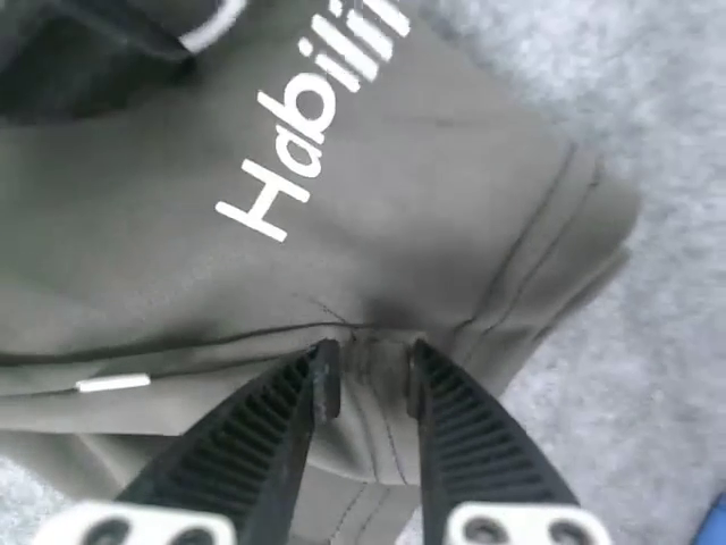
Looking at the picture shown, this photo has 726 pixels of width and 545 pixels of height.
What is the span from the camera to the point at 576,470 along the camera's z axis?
0.598 feet

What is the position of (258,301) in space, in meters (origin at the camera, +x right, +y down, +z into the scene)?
(-0.033, 0.008, 0.145)

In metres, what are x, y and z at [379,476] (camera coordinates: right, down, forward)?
(0.002, 0.064, 0.162)

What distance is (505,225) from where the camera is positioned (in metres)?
0.143

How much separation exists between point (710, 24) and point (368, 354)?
133 mm

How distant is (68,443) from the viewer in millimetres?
152

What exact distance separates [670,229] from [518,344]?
0.193 feet

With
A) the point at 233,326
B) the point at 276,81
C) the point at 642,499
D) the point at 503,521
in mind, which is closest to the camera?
the point at 503,521

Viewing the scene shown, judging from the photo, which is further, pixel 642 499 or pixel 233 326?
pixel 642 499

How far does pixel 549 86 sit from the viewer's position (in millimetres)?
143

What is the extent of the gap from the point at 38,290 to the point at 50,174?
0.032 metres

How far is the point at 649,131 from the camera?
0.486 ft

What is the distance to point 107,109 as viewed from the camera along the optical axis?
0.129 meters

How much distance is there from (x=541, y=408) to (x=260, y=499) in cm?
12.0

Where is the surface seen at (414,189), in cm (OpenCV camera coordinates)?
(1.1, -2.2, 13.7)

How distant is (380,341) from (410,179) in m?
0.047

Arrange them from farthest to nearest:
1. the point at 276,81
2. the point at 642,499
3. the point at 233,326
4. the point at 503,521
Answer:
the point at 642,499 → the point at 233,326 → the point at 276,81 → the point at 503,521

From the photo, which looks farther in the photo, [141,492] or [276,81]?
[276,81]

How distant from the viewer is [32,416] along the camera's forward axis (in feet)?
0.471

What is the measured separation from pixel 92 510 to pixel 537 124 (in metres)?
0.131

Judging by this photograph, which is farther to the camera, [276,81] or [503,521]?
[276,81]

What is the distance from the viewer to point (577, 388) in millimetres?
173

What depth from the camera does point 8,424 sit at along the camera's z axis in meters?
0.144
